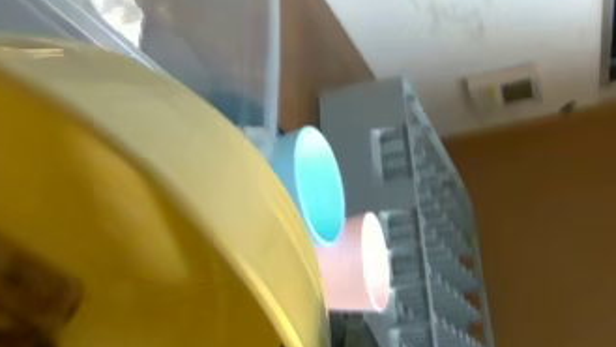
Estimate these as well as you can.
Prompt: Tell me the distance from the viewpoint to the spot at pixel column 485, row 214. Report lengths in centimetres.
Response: 116.4

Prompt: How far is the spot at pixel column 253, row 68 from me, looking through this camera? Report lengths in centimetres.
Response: 31.5

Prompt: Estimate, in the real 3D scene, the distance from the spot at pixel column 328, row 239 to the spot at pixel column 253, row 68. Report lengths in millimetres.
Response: 134

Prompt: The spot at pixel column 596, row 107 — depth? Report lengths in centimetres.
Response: 116.2

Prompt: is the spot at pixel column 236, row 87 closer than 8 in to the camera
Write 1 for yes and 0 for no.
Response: 0

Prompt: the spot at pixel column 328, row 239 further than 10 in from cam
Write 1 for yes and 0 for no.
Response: 1

